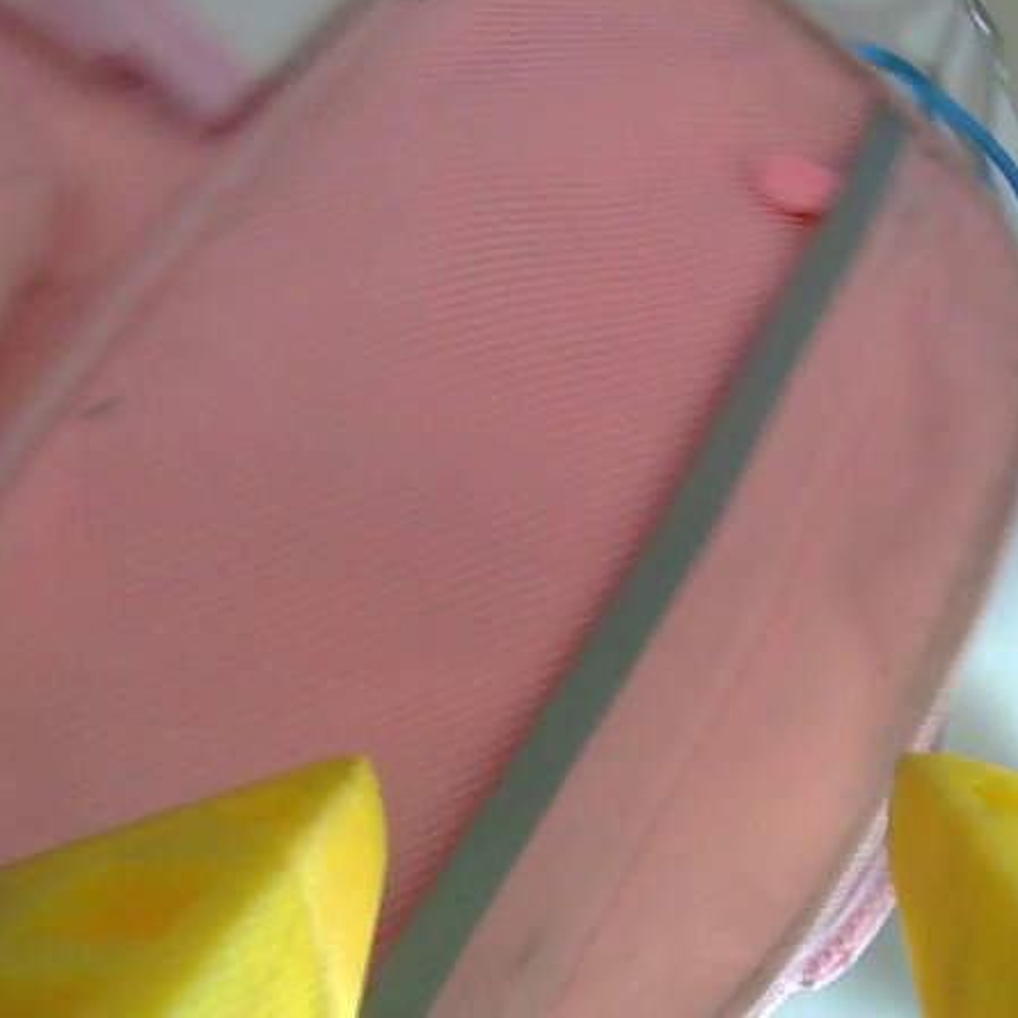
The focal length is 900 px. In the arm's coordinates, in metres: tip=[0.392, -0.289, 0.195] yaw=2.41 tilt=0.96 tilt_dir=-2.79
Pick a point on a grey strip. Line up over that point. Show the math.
Grey strip: pixel (666, 584)
Going straight down, the gripper lands at: (419, 791)
Error right in the image ≈ 0.038 m
Error up in the image ≈ 0.035 m
Image right, in the arm's axes = (cos(yaw), sin(yaw)) = (cos(2.41), sin(2.41)) = (-0.744, 0.668)
Image up, in the arm's axes = (-sin(yaw), cos(yaw)) = (-0.668, -0.744)
Move = error right × image right + error up × image up = 0.038 × (-0.744, 0.668) + 0.035 × (-0.668, -0.744) = (-0.052, -0.001) m
Target = tip + move = (0.392, -0.289) + (-0.052, -0.001) = (0.340, -0.290) m
Length of the move = √((-0.052)² + (-0.001)²) = 0.052 m
Lined up before the move (within 0.02 m)? 0.052 ≥ 0.02, so no
